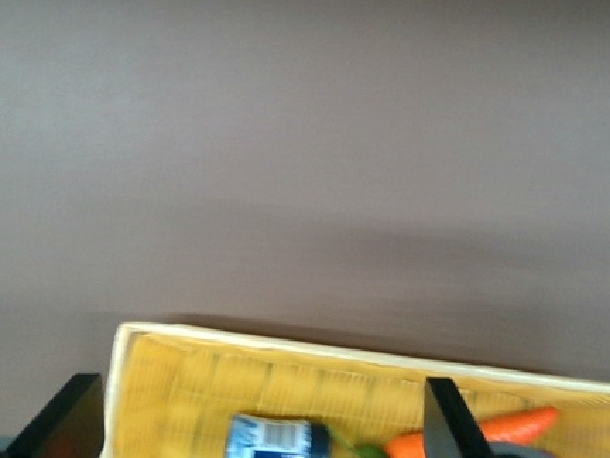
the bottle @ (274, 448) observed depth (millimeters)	422
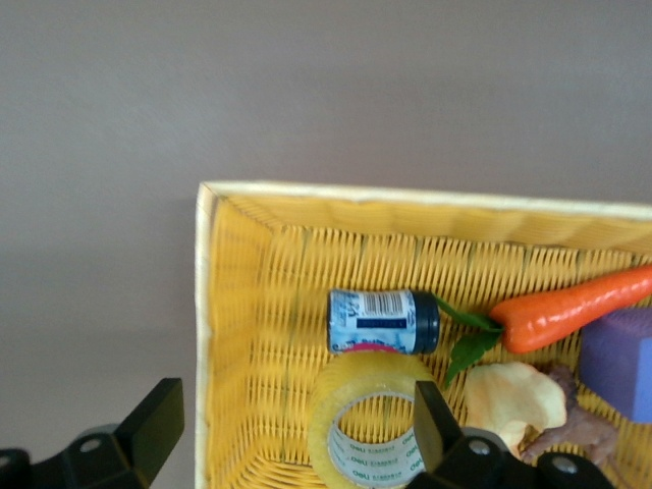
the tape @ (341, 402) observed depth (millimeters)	283
